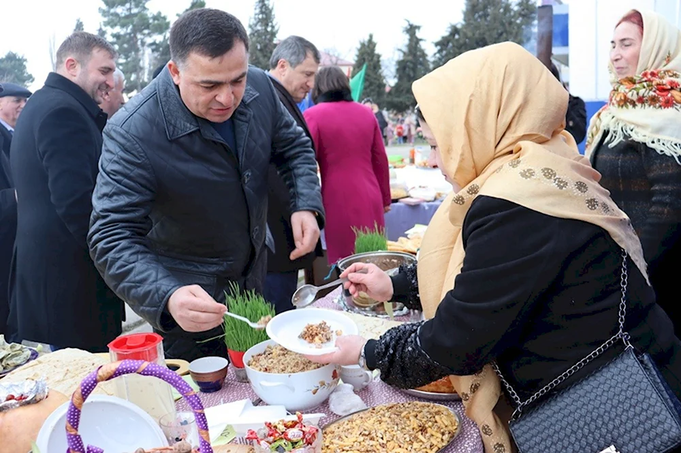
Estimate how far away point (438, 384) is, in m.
1.60
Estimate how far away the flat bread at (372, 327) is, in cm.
207.2
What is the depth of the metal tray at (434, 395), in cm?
158.0
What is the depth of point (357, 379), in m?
1.66
